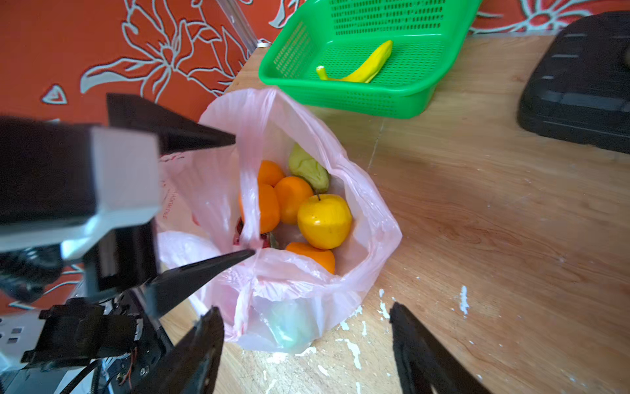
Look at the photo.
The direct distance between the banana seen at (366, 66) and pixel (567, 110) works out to 29.4 cm.
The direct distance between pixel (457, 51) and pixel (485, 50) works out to 16.0 cm.
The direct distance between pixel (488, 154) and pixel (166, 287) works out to 39.7 cm.
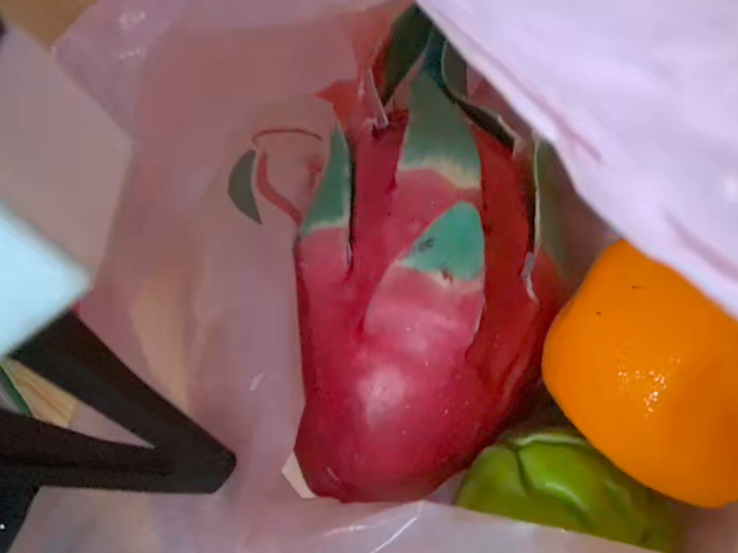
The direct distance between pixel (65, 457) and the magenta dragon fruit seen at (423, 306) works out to 9.4 cm.
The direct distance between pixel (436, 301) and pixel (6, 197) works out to 12.7 cm.
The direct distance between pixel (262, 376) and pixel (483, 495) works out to 6.7 cm.
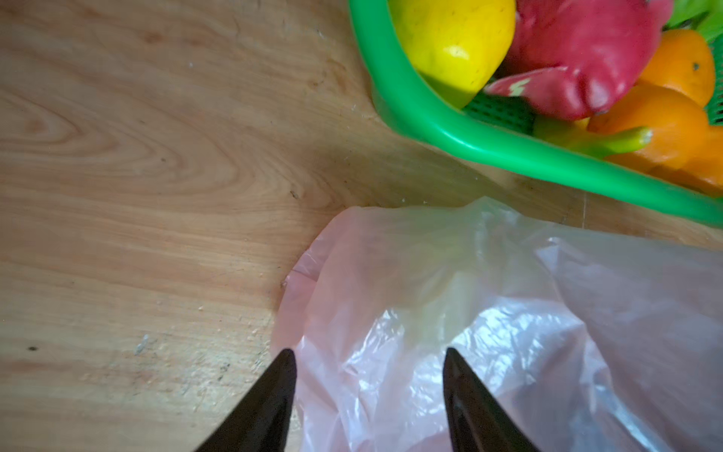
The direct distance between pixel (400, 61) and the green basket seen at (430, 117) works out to 2.2 cm.
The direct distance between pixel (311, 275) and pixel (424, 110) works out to 12.1 cm.
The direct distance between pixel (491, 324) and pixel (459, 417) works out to 4.4 cm.
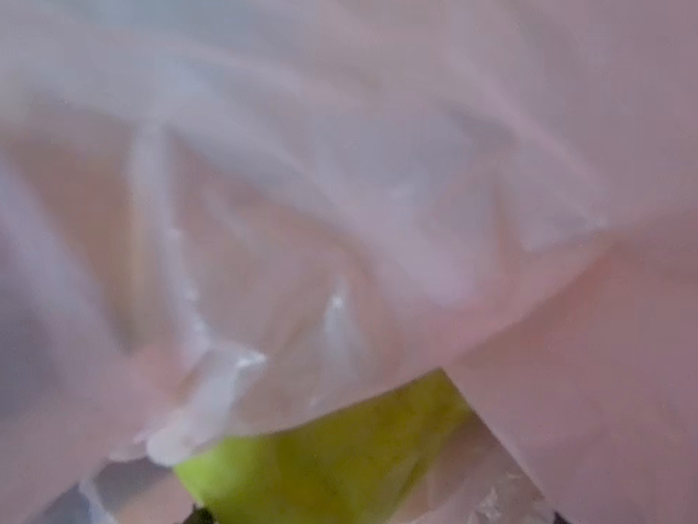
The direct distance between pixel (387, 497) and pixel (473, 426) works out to 2.9 cm.
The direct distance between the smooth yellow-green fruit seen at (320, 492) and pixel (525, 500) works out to 4.8 cm.
